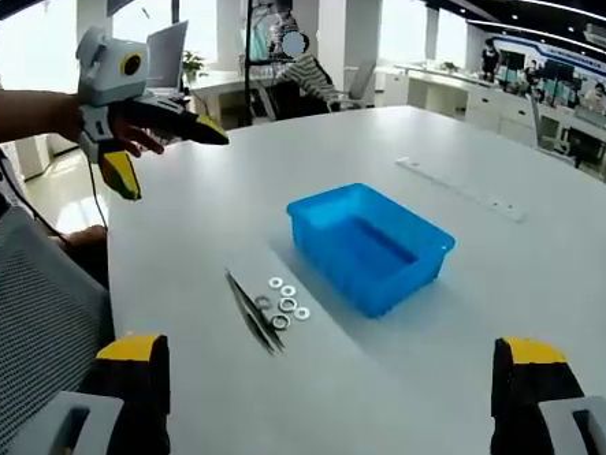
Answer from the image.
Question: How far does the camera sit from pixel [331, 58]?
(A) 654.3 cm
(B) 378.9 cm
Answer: B

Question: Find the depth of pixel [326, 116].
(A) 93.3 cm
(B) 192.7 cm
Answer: A

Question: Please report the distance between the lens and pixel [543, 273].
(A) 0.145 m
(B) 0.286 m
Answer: B

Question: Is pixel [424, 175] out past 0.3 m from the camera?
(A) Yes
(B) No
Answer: A

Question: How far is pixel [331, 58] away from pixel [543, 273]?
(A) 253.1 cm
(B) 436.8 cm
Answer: B

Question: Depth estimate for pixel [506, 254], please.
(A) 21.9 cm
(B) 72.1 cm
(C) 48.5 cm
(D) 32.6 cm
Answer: D

